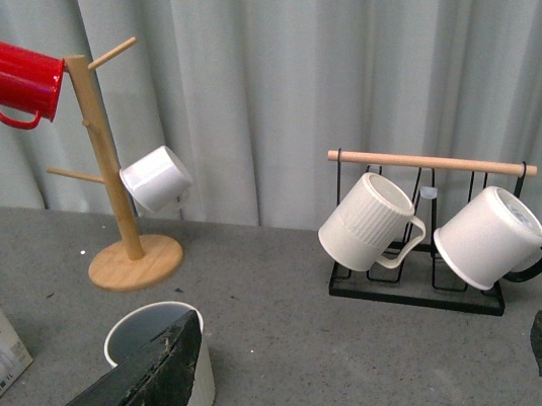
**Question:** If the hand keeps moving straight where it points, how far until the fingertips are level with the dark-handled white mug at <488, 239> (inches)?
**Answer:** 11.6 inches

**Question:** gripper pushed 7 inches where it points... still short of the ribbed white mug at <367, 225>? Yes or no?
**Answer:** yes

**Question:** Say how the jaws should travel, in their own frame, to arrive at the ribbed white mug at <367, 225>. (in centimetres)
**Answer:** right by 3.9 centimetres, then down by 15.5 centimetres, then forward by 32.5 centimetres

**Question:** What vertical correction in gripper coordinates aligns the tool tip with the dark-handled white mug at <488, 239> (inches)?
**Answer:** down by 6.1 inches

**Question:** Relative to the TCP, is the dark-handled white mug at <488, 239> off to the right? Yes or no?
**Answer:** yes

